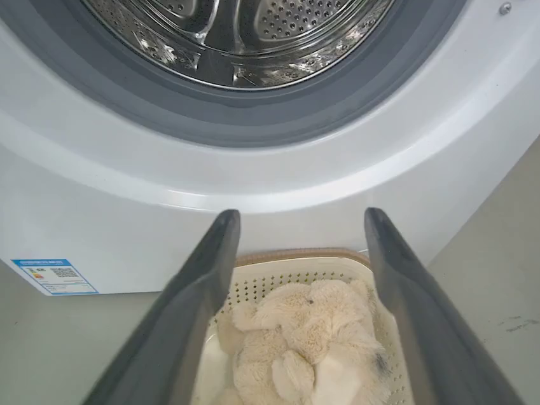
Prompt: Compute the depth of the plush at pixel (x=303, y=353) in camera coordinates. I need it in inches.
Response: The depth is 13.6 in.

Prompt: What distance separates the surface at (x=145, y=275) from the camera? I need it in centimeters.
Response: 46.6 cm, roughly.

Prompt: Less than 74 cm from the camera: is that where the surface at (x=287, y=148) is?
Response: Yes.

